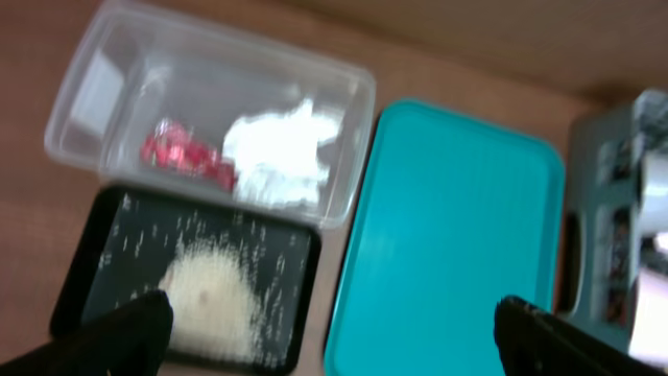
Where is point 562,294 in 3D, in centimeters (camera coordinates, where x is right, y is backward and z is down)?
(34.0, -50.3, 15.7)

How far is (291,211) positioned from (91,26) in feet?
0.962

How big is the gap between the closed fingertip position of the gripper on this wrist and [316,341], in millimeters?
378

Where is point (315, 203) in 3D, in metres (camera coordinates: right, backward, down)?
(-0.026, -0.458, 0.019)

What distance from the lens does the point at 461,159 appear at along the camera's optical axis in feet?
1.695

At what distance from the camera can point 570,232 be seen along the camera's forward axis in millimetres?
521

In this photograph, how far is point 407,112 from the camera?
1.686 ft

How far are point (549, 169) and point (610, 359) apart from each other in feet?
1.842

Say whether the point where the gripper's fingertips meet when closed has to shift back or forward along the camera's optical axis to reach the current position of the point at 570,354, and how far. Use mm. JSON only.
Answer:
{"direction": "back", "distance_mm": 29}

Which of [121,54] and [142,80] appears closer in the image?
[121,54]

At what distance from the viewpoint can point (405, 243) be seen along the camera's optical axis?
1.567 ft

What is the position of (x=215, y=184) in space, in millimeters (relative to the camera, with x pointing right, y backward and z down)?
(-154, -436, -6)

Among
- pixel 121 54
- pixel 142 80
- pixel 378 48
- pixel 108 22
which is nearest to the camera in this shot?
pixel 108 22

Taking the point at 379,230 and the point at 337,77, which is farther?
the point at 379,230

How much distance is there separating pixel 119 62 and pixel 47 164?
0.159 meters

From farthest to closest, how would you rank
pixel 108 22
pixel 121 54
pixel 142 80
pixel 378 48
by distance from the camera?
pixel 378 48, pixel 142 80, pixel 121 54, pixel 108 22

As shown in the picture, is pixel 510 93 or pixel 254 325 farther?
pixel 510 93

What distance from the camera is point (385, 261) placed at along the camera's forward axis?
18.44 inches

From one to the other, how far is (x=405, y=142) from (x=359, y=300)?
0.773 ft

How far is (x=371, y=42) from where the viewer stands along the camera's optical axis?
1.739 feet

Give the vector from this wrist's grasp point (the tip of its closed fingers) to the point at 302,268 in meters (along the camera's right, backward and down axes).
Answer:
(-0.042, -0.352, 0.071)

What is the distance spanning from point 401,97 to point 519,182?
22.6 cm

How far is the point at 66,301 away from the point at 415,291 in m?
0.423

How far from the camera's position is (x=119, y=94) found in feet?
1.396

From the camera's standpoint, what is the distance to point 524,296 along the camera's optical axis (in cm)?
49.2

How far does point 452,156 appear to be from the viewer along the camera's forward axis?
0.515m

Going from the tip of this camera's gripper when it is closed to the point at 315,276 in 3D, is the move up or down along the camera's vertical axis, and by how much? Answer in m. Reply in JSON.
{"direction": "down", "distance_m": 0.082}
